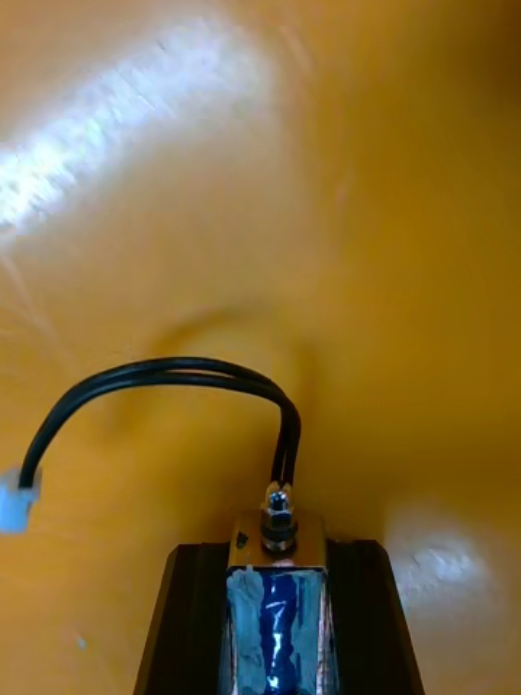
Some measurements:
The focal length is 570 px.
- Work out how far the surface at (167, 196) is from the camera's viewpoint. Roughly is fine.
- Roughly 87 mm.
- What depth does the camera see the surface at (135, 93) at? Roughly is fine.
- I'd say 82 mm.
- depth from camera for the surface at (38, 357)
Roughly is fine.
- I'd estimate 99 mm.
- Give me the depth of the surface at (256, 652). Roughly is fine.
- Roughly 92 mm from the viewpoint.
